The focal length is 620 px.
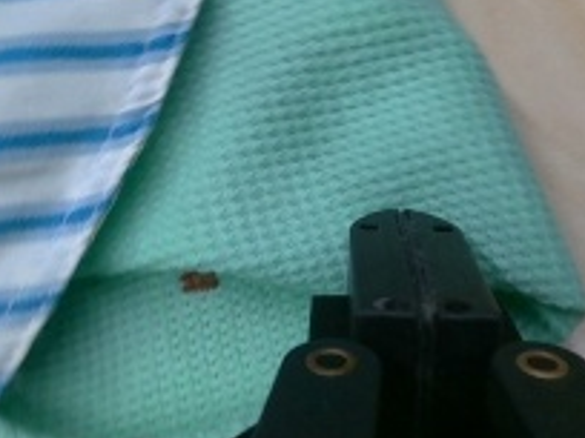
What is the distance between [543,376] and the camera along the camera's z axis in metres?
0.066

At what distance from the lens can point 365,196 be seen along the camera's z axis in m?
0.099

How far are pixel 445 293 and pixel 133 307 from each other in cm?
5.1

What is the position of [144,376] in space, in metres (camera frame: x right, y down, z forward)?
(-0.022, 0.024, 0.096)

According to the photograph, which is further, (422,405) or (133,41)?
(133,41)

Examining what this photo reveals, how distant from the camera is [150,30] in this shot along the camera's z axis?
12.8 centimetres

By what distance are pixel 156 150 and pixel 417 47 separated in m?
0.050

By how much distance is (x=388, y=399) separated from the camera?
0.074 meters

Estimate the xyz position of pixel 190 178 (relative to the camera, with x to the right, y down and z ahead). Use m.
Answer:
(-0.016, -0.007, 0.103)

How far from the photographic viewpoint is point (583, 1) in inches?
5.30

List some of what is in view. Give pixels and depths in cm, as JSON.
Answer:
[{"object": "green cloth", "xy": [348, 98], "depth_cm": 10.5}]

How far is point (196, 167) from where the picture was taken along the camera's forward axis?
0.341ft

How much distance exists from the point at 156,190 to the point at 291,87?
2.8 centimetres

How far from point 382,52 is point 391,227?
0.034m

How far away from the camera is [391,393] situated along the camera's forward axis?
0.242ft

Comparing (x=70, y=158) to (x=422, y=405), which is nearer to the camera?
(x=422, y=405)

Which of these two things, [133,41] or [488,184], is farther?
[133,41]

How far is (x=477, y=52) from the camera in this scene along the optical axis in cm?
11.9
